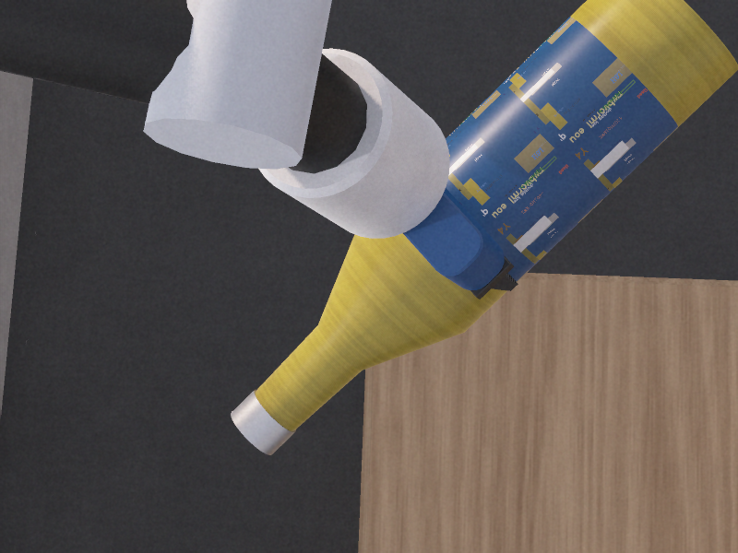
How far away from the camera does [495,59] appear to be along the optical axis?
1662 mm

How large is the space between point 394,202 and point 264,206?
0.984 meters

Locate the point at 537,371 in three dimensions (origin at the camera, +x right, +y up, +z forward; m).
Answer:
(0.120, -0.068, 1.138)

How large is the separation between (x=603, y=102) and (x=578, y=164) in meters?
0.031

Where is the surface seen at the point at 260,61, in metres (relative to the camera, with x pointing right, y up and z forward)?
(-0.037, 0.073, 0.543)

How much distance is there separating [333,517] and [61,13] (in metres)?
1.085

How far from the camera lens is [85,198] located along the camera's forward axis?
64.37 inches

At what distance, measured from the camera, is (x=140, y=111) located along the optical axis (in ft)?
5.420

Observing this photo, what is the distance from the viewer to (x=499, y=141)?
763 mm

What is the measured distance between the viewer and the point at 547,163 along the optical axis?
75.7 cm

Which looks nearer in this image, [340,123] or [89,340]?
[340,123]

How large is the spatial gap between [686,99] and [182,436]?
3.036 feet

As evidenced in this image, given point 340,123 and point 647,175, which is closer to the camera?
point 340,123

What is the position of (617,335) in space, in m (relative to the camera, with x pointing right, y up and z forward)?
(0.177, -0.042, 1.143)

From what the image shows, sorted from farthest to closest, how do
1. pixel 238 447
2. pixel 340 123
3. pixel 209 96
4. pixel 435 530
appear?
pixel 238 447, pixel 435 530, pixel 340 123, pixel 209 96

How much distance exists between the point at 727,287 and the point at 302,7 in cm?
66.6

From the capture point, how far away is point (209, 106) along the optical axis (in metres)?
0.538

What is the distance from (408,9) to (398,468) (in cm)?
68.6

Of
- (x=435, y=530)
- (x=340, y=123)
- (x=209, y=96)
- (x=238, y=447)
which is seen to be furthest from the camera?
(x=238, y=447)

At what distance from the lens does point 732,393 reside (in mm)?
1135

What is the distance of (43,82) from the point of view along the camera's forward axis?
65.28 inches

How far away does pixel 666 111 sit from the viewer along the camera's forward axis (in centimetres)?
76.1
